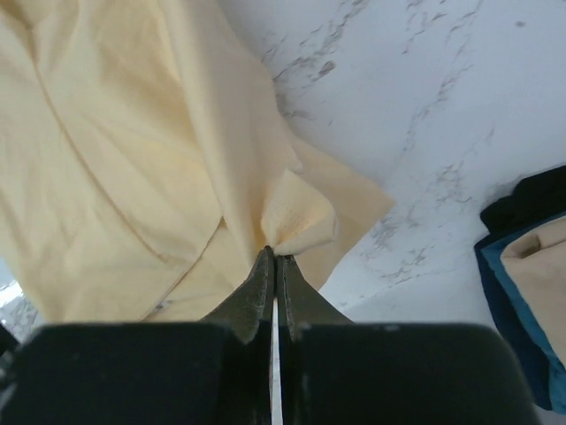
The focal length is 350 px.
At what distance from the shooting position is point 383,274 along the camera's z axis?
331 millimetres

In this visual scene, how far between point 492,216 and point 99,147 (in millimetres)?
345

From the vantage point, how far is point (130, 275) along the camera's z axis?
0.323m

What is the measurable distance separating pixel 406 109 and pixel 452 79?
4.2cm

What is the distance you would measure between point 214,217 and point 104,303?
14.1cm

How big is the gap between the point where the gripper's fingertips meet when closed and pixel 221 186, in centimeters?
8.0

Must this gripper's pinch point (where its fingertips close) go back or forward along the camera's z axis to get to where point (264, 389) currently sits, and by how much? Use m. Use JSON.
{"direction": "back", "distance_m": 0.088}

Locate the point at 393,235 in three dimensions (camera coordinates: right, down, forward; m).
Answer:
(0.104, 0.021, 0.318)

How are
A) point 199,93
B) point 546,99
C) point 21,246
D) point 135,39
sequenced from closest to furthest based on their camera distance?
point 199,93
point 135,39
point 546,99
point 21,246

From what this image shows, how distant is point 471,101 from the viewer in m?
0.282

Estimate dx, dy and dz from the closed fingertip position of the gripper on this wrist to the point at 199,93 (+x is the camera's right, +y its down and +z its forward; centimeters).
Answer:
(-4.8, -9.4, 6.1)

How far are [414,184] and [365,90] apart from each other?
9.2 centimetres

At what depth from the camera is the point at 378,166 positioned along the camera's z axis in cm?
29.7

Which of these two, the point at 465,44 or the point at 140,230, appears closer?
the point at 465,44

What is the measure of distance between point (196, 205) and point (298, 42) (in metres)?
0.157

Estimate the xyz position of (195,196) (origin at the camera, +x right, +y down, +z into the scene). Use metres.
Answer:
(-0.074, -0.015, 0.301)

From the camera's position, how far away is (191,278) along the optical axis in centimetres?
32.6

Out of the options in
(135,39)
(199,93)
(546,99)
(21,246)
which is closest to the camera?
(199,93)

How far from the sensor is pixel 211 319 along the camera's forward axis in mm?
80

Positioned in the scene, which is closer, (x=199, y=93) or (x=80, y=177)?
(x=199, y=93)

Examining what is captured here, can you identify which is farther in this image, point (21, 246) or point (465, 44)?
point (21, 246)

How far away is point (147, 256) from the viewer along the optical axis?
31.7cm

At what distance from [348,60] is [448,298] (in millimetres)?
245

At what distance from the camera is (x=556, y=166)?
0.987ft

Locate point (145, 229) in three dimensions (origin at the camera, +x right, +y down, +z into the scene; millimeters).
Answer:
(-122, 15, 309)

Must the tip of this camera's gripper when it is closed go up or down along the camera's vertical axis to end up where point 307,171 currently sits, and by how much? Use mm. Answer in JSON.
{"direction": "up", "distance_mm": 54}

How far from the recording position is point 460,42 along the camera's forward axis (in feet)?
0.877
